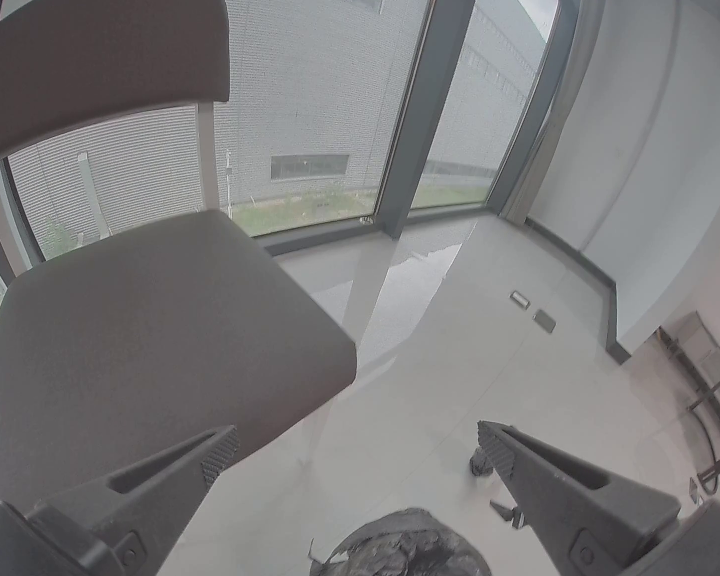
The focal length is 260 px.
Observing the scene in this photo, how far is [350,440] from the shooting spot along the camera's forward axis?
568mm

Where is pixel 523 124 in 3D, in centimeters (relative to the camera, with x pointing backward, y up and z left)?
(-177.3, 139.8, -139.2)

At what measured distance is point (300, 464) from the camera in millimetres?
496

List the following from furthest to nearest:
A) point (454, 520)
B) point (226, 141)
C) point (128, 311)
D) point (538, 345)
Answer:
point (538, 345)
point (226, 141)
point (454, 520)
point (128, 311)

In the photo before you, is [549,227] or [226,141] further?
[549,227]

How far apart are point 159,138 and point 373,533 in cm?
101.2

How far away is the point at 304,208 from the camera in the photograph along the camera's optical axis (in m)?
1.079

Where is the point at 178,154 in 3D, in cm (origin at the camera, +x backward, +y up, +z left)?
(-62.6, 41.2, 54.1)

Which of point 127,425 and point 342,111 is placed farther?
point 342,111

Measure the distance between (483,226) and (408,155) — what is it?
1.095m

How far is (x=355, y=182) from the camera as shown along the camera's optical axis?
117.1 cm

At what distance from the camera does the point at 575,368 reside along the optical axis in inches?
37.17

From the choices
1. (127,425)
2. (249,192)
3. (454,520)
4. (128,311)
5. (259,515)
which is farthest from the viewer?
(249,192)

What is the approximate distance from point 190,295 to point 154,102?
27.0 centimetres

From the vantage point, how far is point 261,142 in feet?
2.568

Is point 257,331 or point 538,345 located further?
point 538,345

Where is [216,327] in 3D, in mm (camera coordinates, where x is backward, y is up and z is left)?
(-212, -35, 130)

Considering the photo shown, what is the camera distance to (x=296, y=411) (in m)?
0.187

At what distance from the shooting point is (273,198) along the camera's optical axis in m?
0.951

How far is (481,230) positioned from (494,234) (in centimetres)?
12.4

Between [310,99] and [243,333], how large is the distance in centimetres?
91.2

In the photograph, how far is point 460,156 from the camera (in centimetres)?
153.6

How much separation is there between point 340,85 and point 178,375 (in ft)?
3.432
